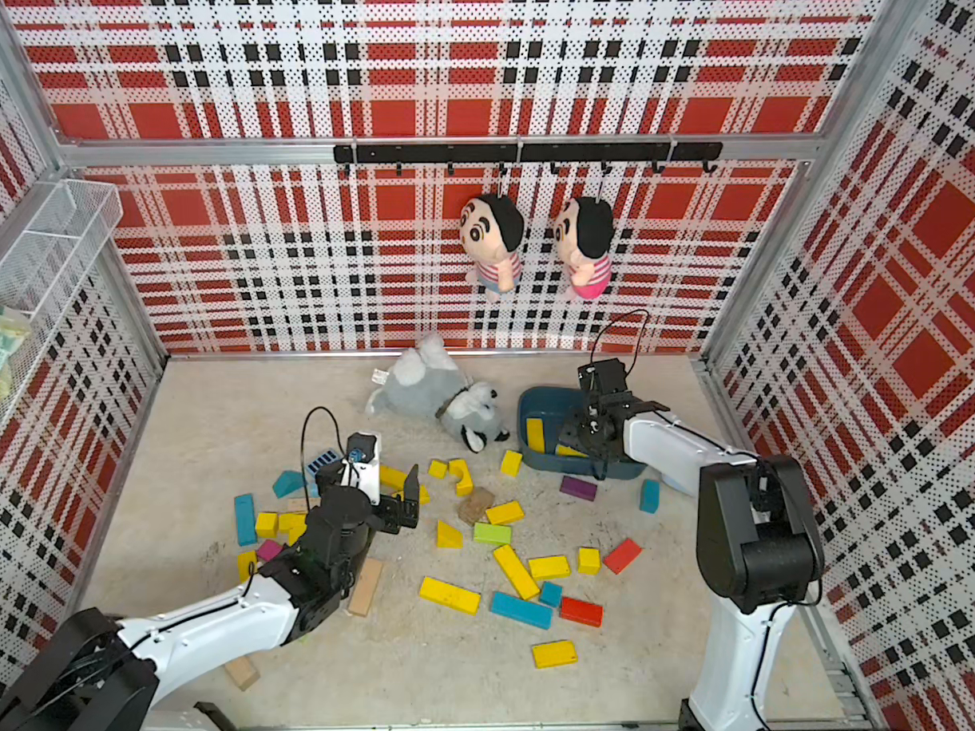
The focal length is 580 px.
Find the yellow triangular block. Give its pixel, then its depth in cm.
(446, 536), 95.8 cm
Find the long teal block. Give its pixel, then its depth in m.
(505, 606), 0.901 m
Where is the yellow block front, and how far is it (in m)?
(561, 652), 0.846 m
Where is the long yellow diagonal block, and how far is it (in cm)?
(517, 574), 91.8 cm
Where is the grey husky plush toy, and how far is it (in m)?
(425, 377), 1.062 m
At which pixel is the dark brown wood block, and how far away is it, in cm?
(472, 511), 97.0 cm
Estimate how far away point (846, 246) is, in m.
0.90
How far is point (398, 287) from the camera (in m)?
1.17
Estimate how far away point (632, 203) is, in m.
1.02
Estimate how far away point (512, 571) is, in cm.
92.1
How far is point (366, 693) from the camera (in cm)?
82.0
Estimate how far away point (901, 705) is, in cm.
80.8
